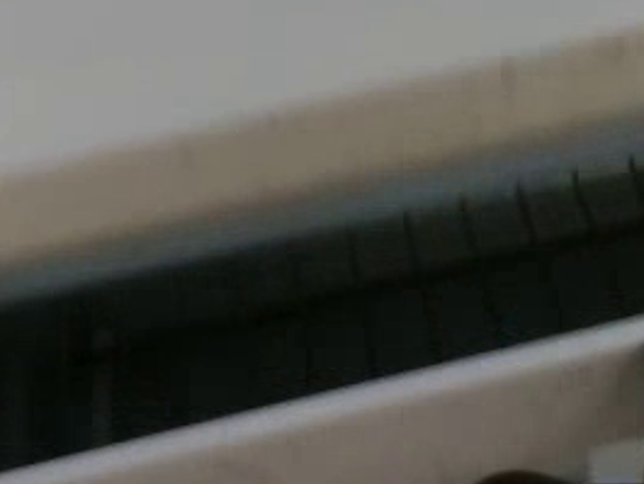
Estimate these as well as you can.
<question>what depth is the handle located at 275,451 at
(Unit: m) Return JSON.</question>
<answer>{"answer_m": 0.189}</answer>
<question>Report the depth value at pixel 302,331. (Unit: m) Return JSON.</question>
<answer>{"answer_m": 0.545}</answer>
<question>What's the distance between the handle located at 275,451 and pixel 212,351? (Unit: m) Return JSON.</question>
<answer>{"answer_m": 0.361}</answer>
<question>What's farther from the viewpoint: pixel 212,351 or pixel 421,465? Return JSON.</question>
<answer>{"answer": "pixel 212,351"}</answer>
<question>Of the two, pixel 207,74 and pixel 278,366, which one is farther back? Return JSON.</question>
<answer>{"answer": "pixel 278,366"}</answer>
<question>Estimate depth: pixel 377,83. (Unit: m) Return JSON.</question>
<answer>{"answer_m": 0.213}</answer>
<question>Find the distance between pixel 164,368 and the camera. (Unit: m) Return JSON.</question>
<answer>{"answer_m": 0.548}</answer>
